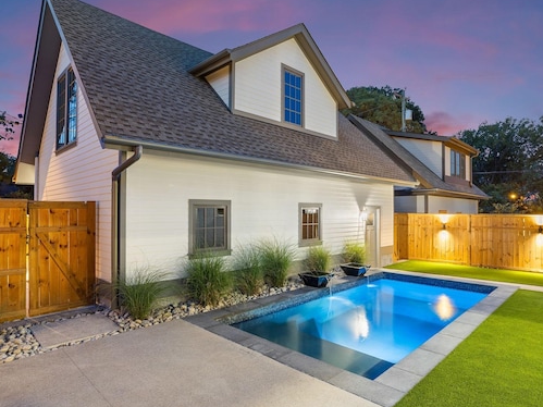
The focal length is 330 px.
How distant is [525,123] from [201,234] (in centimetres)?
4132

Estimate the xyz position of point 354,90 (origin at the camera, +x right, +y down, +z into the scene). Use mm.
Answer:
(8865, -12113, 35550)

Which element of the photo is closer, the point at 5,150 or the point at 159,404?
the point at 159,404

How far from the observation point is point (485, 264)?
11.2 m

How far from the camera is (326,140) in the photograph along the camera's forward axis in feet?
35.0

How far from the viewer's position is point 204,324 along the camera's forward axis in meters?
5.43

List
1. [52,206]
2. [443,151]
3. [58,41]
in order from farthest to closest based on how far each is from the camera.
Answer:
1. [443,151]
2. [58,41]
3. [52,206]

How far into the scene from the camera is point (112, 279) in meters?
5.73

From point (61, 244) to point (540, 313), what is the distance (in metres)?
8.88

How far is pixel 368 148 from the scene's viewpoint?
1282 cm

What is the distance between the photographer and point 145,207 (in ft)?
19.8

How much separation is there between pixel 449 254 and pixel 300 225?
6.38 metres

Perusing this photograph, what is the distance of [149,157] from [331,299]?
5.36 meters

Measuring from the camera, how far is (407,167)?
1390 cm

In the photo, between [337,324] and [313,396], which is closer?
[313,396]

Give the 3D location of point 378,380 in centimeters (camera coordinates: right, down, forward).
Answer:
(116, 192, 365)

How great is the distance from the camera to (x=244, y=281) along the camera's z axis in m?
7.18

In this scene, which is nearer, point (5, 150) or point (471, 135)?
point (5, 150)

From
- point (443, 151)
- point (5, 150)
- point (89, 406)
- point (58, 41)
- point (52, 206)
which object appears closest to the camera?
point (89, 406)

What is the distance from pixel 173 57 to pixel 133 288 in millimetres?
6578

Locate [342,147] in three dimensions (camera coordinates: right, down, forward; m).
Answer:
(2.34, -1.87, 11.02)

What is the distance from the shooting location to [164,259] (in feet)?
20.6

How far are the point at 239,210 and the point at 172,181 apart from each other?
178 cm
